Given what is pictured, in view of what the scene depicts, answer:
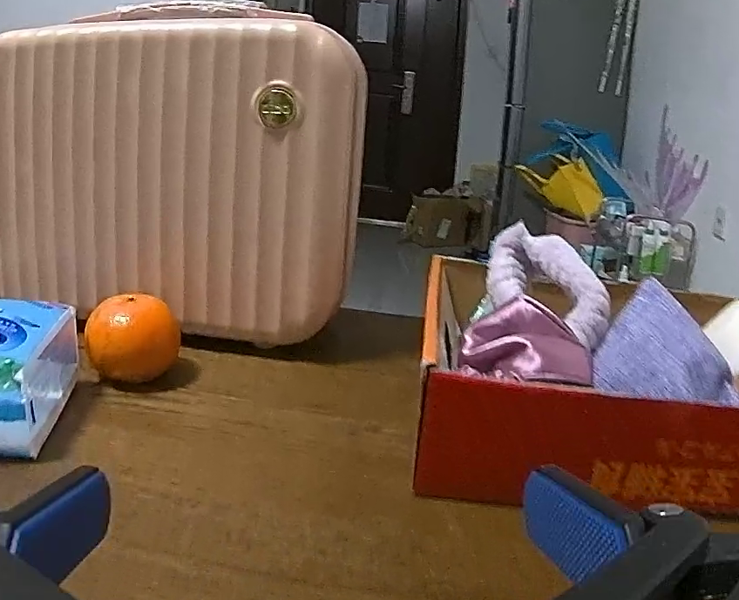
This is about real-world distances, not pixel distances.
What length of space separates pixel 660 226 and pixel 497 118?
112.97 inches

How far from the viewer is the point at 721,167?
1.699 meters

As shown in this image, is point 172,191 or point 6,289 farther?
point 6,289

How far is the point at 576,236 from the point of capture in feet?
8.128

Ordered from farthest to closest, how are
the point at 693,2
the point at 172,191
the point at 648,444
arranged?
the point at 693,2
the point at 172,191
the point at 648,444

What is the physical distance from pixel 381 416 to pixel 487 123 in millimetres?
4449

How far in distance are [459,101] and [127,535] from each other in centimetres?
458.5

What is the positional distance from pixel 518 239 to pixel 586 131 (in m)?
2.391

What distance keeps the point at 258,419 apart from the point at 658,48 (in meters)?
2.542

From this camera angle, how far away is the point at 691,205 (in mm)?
1924

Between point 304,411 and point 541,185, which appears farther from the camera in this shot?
point 541,185

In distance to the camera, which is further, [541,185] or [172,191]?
[541,185]

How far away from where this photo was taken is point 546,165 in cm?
269.7

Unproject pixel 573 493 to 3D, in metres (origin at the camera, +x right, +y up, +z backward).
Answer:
(0.041, -0.038, -0.120)

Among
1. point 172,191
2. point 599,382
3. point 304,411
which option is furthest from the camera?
point 172,191

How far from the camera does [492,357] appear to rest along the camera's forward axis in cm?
32.2

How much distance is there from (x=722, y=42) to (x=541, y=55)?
45.03 inches

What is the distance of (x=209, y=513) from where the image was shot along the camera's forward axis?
0.934ft

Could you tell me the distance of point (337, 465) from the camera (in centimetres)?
33.6

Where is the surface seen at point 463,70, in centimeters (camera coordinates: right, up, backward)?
(68.7, 163.7, -444.8)

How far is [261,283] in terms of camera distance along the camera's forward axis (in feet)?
1.450

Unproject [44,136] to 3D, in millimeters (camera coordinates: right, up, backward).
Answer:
(-234, 121, -422)

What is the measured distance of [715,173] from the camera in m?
1.747
